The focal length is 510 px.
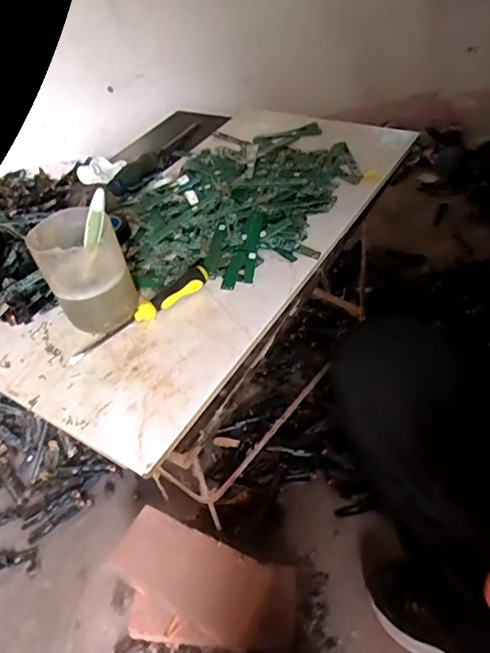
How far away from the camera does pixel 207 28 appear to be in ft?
4.092

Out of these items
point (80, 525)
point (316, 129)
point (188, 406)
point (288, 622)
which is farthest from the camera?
point (80, 525)

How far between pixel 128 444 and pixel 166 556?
331 mm

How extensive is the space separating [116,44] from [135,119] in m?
0.185

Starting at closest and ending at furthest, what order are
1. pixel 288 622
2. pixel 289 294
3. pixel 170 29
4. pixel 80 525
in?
1. pixel 289 294
2. pixel 288 622
3. pixel 80 525
4. pixel 170 29

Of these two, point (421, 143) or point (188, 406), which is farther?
point (421, 143)

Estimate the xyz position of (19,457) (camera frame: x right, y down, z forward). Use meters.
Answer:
(-0.402, 0.234, 0.912)

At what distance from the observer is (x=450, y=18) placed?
1.144m

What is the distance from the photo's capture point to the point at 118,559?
2.200ft

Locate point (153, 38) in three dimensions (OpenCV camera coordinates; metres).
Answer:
(-0.221, -0.697, 1.238)

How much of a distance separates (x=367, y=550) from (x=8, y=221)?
645mm

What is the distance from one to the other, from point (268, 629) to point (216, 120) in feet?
2.420

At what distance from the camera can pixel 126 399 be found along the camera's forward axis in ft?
1.468

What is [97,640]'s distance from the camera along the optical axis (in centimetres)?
69.7

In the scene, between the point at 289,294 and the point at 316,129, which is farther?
the point at 316,129

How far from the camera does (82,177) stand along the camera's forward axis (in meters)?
0.724

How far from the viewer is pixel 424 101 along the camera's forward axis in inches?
50.98

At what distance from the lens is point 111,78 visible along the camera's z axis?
1.278 m

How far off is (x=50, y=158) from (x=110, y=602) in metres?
1.142

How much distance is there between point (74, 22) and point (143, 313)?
1.009 metres

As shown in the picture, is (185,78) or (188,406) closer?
(188,406)

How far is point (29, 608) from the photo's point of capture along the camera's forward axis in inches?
29.41

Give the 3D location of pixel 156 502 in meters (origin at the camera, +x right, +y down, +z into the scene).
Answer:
(-0.138, 0.274, 0.798)
